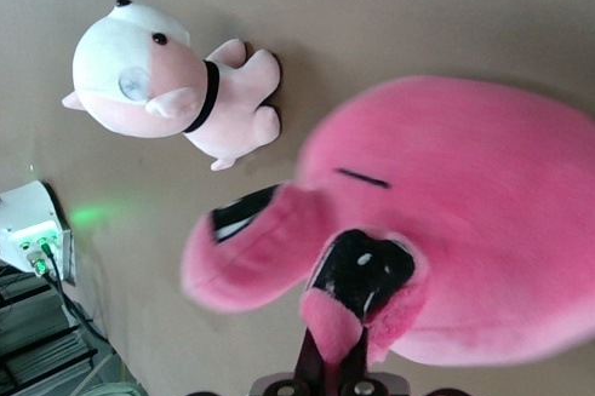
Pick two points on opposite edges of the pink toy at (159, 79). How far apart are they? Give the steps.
Physical size ~ 18.5 cm
Edges: (76, 48), (279, 125)
Size in the image = sqrt((279 - 76)**2 + (125 - 48)**2) = 217 px
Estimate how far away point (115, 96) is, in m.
0.36
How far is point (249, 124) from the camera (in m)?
0.46
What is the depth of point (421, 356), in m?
0.27
